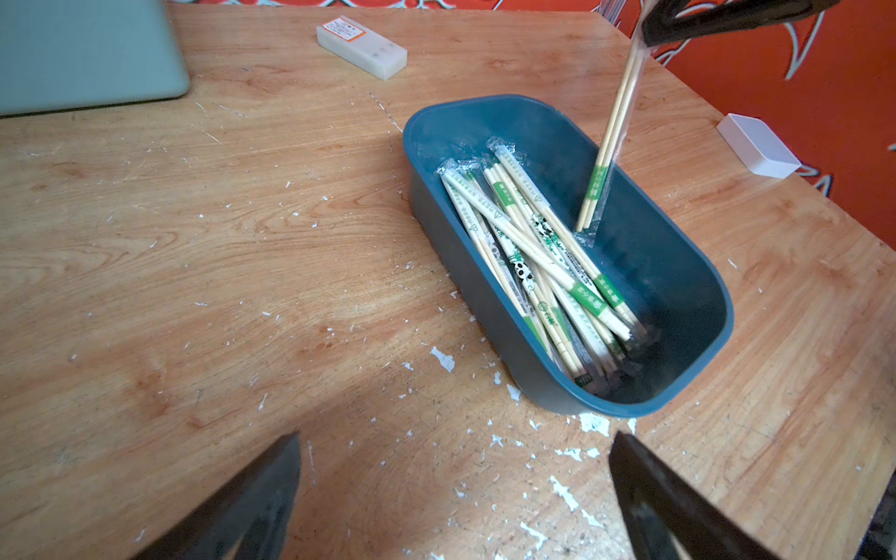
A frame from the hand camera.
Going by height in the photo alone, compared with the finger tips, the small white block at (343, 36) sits higher.
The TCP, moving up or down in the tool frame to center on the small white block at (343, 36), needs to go 15.3 cm up.
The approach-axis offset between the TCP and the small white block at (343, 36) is 38.3 cm.
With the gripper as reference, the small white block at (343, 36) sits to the left.
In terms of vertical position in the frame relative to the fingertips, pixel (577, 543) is further down.
